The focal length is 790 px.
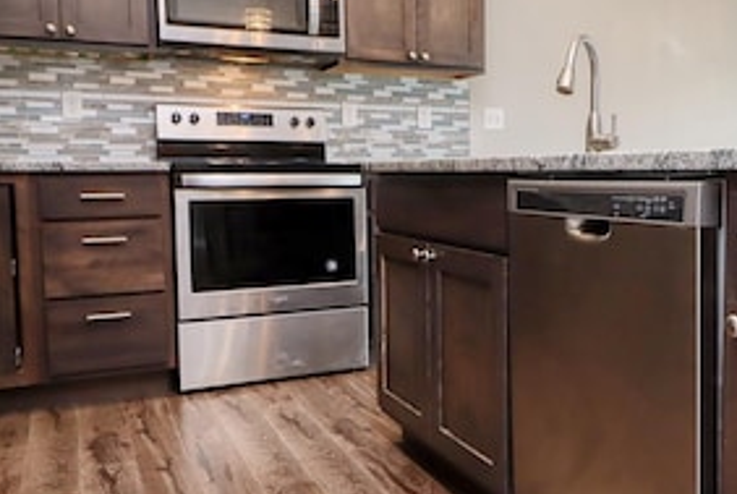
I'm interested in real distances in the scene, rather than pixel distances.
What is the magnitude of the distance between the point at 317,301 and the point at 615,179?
223 centimetres

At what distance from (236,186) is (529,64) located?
6.07 ft

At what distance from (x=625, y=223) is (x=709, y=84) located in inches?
156

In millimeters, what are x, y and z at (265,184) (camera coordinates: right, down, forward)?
(-381, -250, 3254)

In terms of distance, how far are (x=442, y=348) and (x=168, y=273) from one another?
1.48 m

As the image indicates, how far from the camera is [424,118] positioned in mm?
4028

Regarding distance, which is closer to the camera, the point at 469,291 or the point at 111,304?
the point at 469,291

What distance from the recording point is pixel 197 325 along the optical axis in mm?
3244

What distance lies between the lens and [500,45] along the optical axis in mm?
4134

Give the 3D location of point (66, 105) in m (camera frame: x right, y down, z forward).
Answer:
(-1.20, -0.58, 3.53)

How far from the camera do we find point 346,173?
3.39m

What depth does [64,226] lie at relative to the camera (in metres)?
3.09

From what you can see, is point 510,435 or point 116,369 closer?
point 510,435

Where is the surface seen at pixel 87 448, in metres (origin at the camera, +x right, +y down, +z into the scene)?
(-0.86, 0.64, 2.71)

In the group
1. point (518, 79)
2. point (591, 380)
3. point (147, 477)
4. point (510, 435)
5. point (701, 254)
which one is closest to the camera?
point (701, 254)

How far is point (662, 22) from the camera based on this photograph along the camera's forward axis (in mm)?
4524

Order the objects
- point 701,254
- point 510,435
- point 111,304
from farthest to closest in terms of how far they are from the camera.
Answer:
point 111,304 > point 510,435 > point 701,254

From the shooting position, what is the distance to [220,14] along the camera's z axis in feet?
11.0

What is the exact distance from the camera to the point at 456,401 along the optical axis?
2008 millimetres

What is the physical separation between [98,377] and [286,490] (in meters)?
1.27

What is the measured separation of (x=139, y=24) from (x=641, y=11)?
281 cm

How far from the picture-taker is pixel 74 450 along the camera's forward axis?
8.84ft

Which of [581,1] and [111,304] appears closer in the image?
[111,304]
